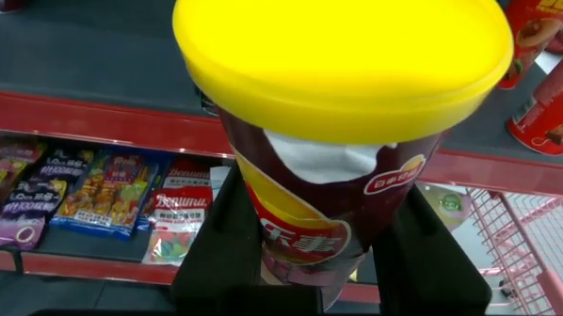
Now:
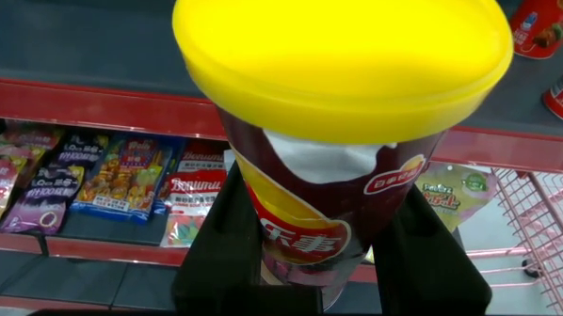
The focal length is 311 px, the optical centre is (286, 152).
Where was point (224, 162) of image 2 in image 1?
[210, 179]
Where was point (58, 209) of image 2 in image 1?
[37, 224]
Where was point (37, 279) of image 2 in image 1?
[4, 300]
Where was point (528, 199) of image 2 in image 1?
[500, 219]
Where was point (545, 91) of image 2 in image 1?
[508, 119]
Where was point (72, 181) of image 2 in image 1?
[53, 196]
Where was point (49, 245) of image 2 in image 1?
[24, 262]
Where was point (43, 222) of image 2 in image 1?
[20, 237]
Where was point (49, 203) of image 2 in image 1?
[27, 218]
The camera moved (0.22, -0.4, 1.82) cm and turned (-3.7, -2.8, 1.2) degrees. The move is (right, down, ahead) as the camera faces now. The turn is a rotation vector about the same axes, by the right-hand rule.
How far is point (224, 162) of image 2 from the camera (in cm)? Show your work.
In image 1: (210, 179)
Lens distortion: small
With the camera's turn undone = (210, 179) rotated by (3.7, 2.8, -1.2) degrees = (227, 160)
Shift in x = 227 - 224 = 3 px, too small to triangulate
Depth by eye ≈ 70.9 cm
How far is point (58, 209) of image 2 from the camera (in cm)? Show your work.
In image 1: (37, 224)
Lens distortion: small
With the camera's turn undone = (37, 224) rotated by (3.7, 2.8, -1.2) degrees = (65, 206)
Shift in x = 65 - 58 = 7 px, too small to triangulate
Depth by eye ≈ 64.8 cm
